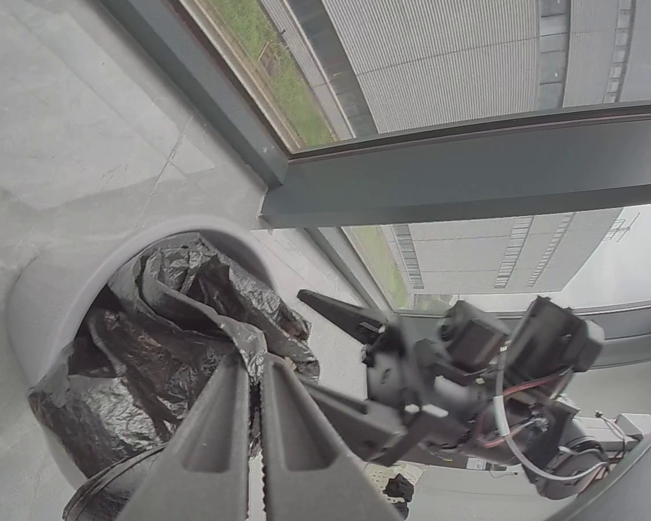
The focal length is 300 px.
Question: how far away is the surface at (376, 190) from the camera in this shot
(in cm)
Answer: Approximately 54.7 cm.

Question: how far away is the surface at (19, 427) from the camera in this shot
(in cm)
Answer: Approximately 21.7 cm.

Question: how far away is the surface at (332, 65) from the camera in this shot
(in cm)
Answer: Approximately 45.3 cm.

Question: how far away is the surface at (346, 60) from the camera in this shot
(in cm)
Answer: Approximately 44.2 cm.

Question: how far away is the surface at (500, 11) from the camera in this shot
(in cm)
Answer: Approximately 33.4 cm.

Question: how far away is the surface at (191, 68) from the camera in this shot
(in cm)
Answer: Approximately 37.6 cm.

